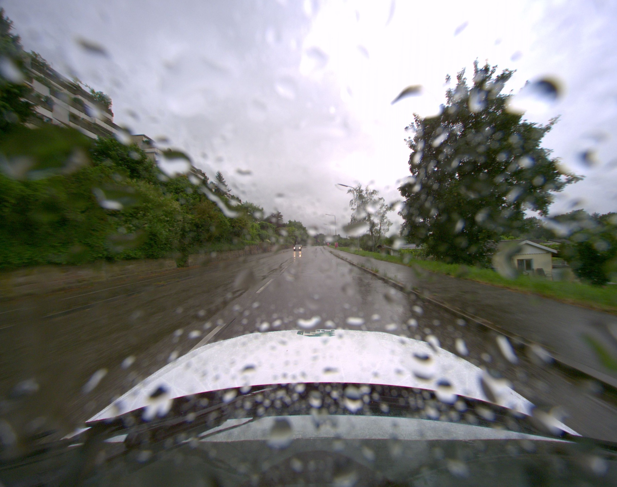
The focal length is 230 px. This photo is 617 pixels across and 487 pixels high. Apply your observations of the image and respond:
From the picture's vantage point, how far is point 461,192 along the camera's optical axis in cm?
1261

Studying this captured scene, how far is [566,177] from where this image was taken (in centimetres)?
1290

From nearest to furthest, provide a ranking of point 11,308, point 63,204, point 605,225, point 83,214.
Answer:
point 11,308, point 63,204, point 83,214, point 605,225

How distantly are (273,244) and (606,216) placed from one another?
46800 millimetres

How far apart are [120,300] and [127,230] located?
6.22 m

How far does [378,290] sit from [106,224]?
12213 millimetres

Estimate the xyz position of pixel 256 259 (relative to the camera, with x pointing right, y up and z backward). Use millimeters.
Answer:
(-6059, -1839, -25043)

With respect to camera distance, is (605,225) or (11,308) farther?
(605,225)

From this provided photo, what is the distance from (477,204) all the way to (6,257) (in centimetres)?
1933

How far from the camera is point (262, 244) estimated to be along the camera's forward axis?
42.1m

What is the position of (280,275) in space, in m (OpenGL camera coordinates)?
(-1.59, -1.64, -11.33)

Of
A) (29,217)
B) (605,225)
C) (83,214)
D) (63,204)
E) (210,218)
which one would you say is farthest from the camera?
(210,218)

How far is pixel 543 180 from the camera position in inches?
502

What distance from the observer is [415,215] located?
66.1ft

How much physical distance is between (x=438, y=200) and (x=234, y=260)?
17.8 meters

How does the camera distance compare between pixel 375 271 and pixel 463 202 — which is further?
pixel 463 202

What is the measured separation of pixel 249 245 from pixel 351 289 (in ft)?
92.9

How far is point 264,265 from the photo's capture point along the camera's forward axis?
17301 millimetres

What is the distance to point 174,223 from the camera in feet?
47.2

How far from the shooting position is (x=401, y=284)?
7.80 m

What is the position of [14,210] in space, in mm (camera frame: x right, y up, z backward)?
(-9239, 971, -7154)

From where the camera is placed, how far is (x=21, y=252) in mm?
7200

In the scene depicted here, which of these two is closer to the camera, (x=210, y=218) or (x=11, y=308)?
(x=11, y=308)
